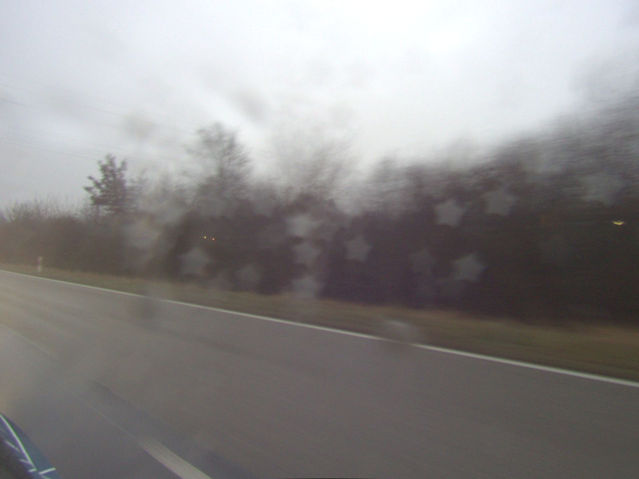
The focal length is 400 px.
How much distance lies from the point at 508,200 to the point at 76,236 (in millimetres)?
33695

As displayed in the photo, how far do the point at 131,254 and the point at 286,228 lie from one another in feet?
44.6

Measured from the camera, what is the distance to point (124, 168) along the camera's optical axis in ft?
87.2

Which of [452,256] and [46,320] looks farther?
[452,256]

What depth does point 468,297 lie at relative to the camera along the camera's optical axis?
978cm

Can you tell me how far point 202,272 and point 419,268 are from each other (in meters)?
11.2

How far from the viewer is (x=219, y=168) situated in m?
18.8

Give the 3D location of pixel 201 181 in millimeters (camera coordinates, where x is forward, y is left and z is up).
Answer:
(21786, 6369, 3084)

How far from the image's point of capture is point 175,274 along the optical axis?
64.4ft

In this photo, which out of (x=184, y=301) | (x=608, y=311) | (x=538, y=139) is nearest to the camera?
(x=608, y=311)

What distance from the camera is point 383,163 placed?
14.9 meters

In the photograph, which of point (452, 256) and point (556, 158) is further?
point (452, 256)

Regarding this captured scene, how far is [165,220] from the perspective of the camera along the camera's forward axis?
21.4m

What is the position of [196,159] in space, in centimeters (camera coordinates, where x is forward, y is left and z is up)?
(2225, 678, 434)

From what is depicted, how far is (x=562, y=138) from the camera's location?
9.67 m

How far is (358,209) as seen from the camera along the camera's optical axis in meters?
12.2

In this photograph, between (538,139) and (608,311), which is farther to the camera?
(538,139)

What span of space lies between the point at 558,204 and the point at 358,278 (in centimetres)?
548

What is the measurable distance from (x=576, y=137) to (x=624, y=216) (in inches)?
87.7

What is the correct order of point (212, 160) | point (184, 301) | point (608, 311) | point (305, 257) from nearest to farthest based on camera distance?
1. point (608, 311)
2. point (184, 301)
3. point (305, 257)
4. point (212, 160)

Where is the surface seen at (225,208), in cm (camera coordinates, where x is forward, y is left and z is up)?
(1821, 424, 136)

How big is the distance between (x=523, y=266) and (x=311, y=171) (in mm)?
10085

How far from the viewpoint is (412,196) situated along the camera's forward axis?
1306cm
